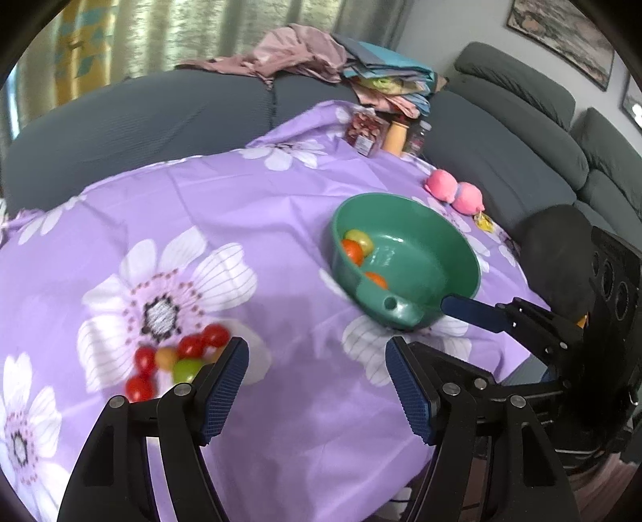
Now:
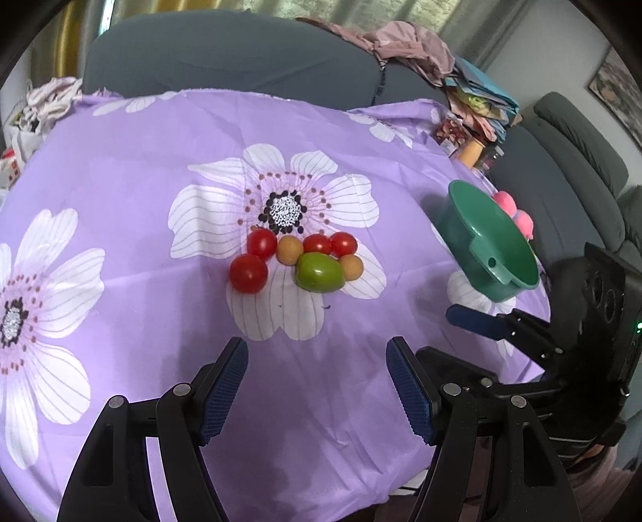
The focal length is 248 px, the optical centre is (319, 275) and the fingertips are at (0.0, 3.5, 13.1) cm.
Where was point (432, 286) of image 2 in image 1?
[324, 347]
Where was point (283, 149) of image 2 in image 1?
[159, 242]
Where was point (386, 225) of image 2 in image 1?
[266, 292]
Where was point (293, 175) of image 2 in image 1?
[160, 277]
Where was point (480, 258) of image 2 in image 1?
[371, 305]
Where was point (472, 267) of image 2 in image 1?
[372, 311]
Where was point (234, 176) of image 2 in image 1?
[114, 298]
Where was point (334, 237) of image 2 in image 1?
[204, 333]
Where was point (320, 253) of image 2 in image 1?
[189, 358]
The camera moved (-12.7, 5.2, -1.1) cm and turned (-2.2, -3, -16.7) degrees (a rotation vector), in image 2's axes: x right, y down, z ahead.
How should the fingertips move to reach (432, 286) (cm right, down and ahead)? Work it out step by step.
Match in image 1: (324, 347)
Lens distortion: too large to triangulate
Depth ≈ 25.4 cm
Right of the camera ≈ 12.5 cm
Down from the camera ≈ 1.2 cm
Offset = (right, down, depth) − fingertips = (12.5, 1.2, 25.4) − (0.0, 3.5, 13.1) = (12.5, -2.3, 12.3) cm
Between the fingers? no
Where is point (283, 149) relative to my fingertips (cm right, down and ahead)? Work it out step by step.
Match in image 1: (159, 242)
Lens distortion: too large to triangulate
Depth ≈ 29.4 cm
Right of the camera ≈ -4.7 cm
Down from the camera ≈ -16.5 cm
Offset = (right, down, depth) − fingertips = (-4.7, -16.5, 29.4) − (0.0, 3.5, 13.1) = (-4.7, -20.0, 16.3) cm
Between the fingers? no
